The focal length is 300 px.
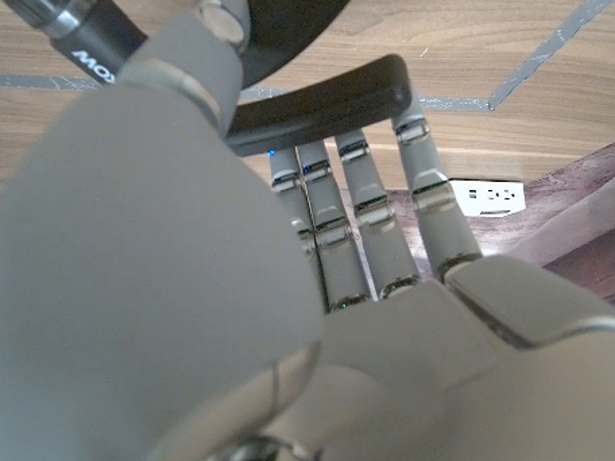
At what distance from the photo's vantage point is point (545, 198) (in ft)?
1.752

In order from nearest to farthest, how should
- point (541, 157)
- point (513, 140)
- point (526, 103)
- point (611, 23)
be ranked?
point (611, 23), point (526, 103), point (513, 140), point (541, 157)

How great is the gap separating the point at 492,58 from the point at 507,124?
0.124 metres

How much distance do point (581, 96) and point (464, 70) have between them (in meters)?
0.136

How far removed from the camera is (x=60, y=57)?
0.266 metres

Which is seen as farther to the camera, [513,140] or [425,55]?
[513,140]

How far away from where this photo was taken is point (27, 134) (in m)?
0.394

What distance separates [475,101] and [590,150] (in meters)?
0.236

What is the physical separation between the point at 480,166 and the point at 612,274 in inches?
11.32

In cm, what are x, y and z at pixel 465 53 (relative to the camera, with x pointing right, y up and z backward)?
(13.0, 13.3, -24.0)

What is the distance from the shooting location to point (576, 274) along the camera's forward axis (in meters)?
0.504

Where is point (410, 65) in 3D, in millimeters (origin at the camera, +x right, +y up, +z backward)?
(89, 130, -255)

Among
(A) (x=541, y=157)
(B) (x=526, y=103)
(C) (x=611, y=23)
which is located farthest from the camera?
(A) (x=541, y=157)

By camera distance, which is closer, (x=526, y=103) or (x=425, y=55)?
(x=425, y=55)

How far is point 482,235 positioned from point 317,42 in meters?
0.501

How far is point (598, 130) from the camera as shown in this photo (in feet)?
1.120

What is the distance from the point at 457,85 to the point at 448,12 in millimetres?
84

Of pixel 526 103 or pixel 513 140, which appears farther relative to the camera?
pixel 513 140

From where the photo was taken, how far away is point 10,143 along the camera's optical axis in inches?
16.47

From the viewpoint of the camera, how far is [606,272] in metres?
0.473

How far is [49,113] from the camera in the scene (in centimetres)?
35.0

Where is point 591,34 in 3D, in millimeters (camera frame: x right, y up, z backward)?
(214, 136, -215)

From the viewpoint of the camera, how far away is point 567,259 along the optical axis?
1.686 ft
